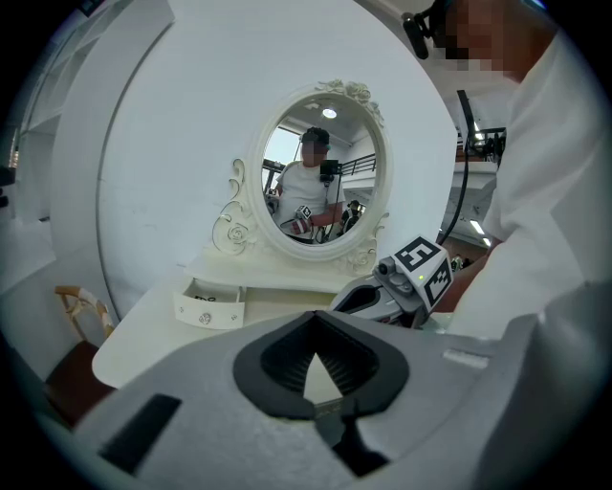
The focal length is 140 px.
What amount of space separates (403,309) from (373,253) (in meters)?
0.49

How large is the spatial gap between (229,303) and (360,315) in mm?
287

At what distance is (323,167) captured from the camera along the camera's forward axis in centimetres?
50.5

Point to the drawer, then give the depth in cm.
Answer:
(208, 304), 27.9 cm

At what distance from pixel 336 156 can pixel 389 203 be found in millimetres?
303

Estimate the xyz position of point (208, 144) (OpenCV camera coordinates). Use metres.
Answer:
(-0.320, -0.323, 0.356)

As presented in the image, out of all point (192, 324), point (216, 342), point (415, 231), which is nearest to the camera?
point (216, 342)

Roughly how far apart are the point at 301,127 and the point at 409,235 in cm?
72.2

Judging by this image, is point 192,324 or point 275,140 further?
point 275,140

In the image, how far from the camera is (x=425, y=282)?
0.472 ft

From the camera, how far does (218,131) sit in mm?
347

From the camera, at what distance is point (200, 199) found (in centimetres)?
41.0

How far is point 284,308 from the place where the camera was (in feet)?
1.49

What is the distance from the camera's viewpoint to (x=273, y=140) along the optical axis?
1.350 ft

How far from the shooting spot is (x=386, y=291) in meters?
0.20

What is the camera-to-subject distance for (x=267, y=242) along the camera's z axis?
481 millimetres

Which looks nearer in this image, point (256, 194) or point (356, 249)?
point (256, 194)

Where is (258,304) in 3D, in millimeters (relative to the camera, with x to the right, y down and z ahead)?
(-159, 194, 432)
